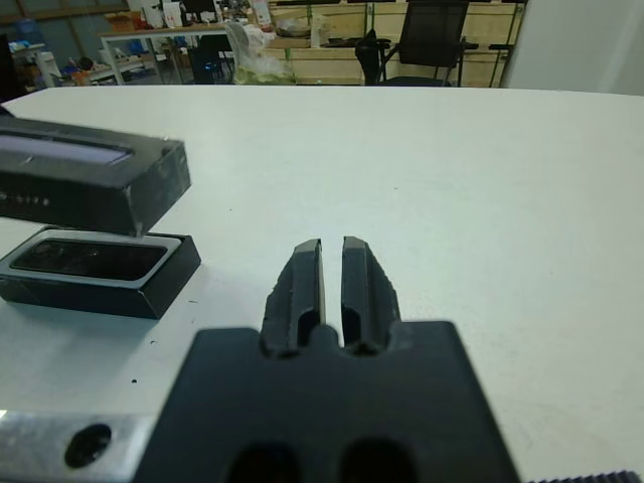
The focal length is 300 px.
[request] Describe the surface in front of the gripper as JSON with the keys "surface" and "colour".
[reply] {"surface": "tabletop", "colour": "white"}
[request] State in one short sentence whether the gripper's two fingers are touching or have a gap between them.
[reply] The two fingers have a narrow gap between them.
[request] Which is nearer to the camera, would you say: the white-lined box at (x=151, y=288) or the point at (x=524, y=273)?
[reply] It's the white-lined box at (x=151, y=288).
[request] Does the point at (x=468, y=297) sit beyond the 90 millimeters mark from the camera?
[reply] Yes.
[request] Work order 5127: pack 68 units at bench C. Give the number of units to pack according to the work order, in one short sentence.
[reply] The work order says to pack 68 units.
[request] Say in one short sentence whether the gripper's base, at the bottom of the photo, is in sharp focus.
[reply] No, the gripper's base looks blurry.
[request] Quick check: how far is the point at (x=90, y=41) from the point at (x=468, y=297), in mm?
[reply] Approximately 5103 millimeters.
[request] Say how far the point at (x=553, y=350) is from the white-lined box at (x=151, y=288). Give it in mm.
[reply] 200 millimeters or so.
